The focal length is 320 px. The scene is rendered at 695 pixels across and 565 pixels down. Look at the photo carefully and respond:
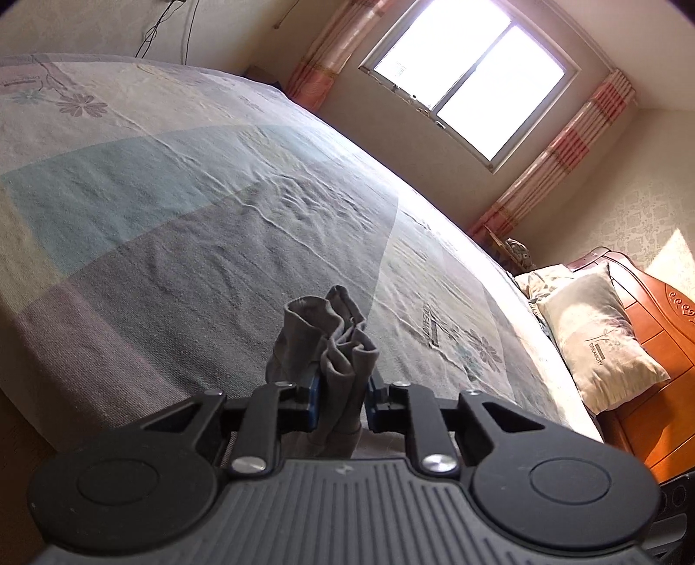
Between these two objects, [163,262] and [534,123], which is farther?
[534,123]

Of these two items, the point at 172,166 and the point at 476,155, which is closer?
the point at 172,166

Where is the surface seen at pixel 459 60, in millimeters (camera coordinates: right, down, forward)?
(967, -1947, 2064)

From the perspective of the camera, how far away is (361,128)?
2.365 m

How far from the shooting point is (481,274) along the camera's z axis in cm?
106.2

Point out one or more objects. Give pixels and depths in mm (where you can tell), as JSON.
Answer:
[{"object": "orange wooden headboard", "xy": [660, 322]}, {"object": "window", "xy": [469, 74]}, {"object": "patchwork bedspread", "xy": [195, 195], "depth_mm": 358}, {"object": "bunched grey cuff", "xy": [334, 343]}, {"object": "pillow", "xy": [594, 339], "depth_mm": 941}]

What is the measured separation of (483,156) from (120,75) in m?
2.591

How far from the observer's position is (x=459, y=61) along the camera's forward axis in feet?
6.785

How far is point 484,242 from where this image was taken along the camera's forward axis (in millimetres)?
2360

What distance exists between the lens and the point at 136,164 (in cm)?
31.7

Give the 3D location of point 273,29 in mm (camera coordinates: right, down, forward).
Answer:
(-532, -2011, 1813)

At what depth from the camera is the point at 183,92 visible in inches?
23.41

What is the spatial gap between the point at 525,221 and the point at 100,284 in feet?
9.386

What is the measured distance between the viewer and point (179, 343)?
21.8cm

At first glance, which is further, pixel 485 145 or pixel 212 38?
pixel 485 145

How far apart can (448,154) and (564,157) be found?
3.314 feet

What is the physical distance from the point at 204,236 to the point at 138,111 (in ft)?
1.097

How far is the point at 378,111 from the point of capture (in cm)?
229.6
